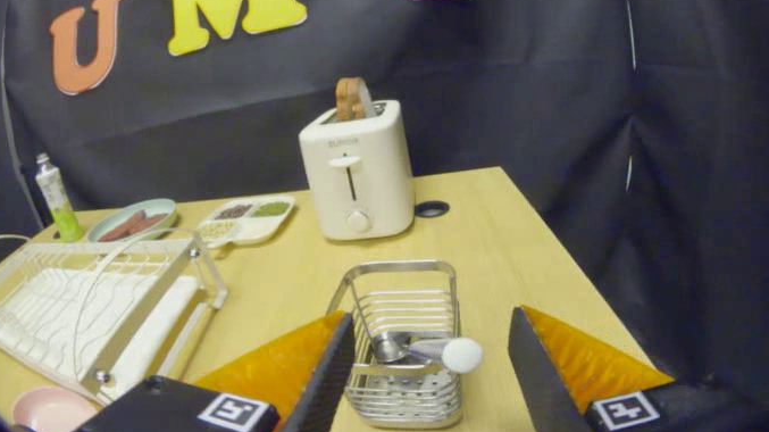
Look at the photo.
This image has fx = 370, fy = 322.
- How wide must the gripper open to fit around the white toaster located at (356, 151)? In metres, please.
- 0.123 metres
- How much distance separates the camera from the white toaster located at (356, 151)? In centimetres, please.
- 40.0 centimetres
